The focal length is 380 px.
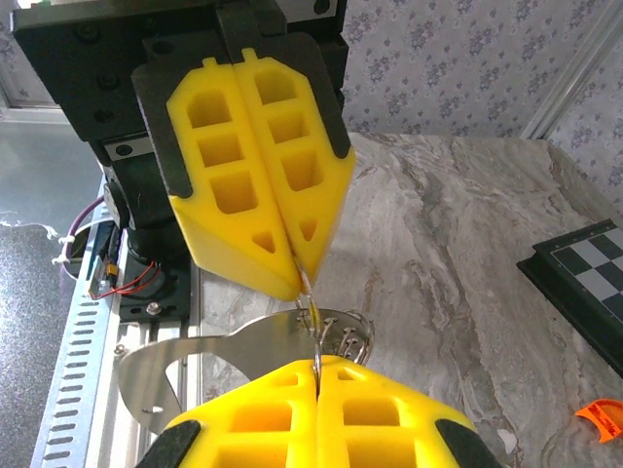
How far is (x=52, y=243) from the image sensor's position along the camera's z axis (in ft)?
1.43

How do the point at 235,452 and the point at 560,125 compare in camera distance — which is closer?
the point at 235,452

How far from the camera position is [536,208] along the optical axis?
0.64m

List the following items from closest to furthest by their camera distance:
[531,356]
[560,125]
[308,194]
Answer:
[308,194], [531,356], [560,125]

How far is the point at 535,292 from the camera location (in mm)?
509

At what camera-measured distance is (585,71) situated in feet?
2.42

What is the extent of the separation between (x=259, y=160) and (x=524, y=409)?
43.0 cm

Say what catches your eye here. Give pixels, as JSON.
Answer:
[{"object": "key", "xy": [312, 314]}]

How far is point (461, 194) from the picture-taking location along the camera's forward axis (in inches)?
24.67

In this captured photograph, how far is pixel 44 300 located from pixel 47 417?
12.2cm

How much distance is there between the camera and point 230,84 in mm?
101

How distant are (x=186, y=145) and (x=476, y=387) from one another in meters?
0.41

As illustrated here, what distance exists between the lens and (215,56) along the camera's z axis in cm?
10.5

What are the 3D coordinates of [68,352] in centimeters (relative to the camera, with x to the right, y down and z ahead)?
(-23.3, 11.3, 36.0)

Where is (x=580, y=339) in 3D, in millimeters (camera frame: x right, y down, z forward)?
(333, 131, 467)

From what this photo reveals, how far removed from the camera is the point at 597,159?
2.413 ft

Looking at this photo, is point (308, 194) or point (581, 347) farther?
point (581, 347)

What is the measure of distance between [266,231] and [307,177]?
21mm
